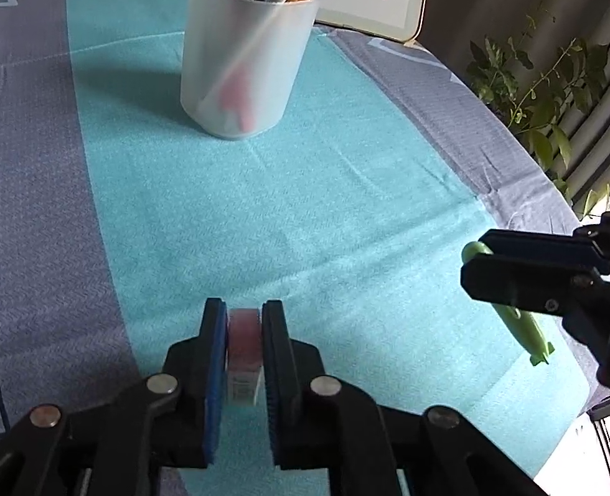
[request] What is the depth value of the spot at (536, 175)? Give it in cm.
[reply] ~33.2 centimetres
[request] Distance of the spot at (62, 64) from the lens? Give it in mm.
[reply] ~228 millimetres
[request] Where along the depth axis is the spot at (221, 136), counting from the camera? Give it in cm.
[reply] ~22.9 centimetres
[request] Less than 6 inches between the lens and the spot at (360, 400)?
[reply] yes
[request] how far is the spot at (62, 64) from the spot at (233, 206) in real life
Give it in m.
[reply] ~0.191 metres
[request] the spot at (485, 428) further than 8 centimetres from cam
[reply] yes
